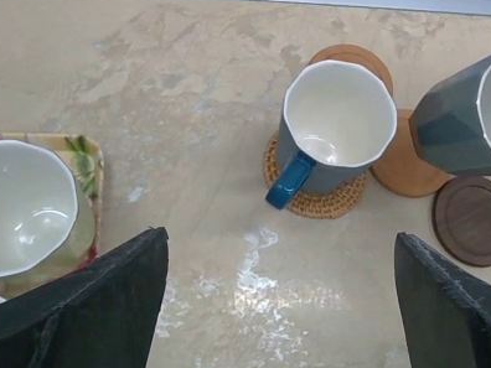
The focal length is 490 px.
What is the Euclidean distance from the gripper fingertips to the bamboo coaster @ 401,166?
335 mm
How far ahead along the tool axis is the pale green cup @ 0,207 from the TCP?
114 mm
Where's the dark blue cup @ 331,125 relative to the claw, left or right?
right
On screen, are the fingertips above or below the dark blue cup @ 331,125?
below
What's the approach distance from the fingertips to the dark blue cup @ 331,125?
220 mm
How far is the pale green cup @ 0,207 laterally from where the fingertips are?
left: 197 mm
